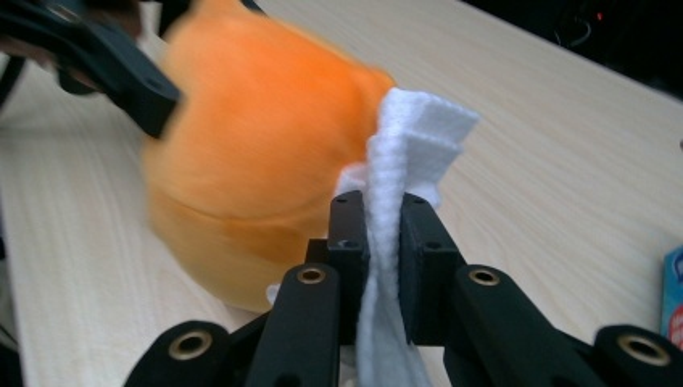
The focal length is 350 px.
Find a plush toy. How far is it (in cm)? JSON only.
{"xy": [271, 126], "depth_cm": 11.6}
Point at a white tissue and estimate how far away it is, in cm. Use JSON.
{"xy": [426, 124], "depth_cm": 10.6}
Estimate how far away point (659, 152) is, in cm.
32.0
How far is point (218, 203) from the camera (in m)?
0.124
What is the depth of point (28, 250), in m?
0.203
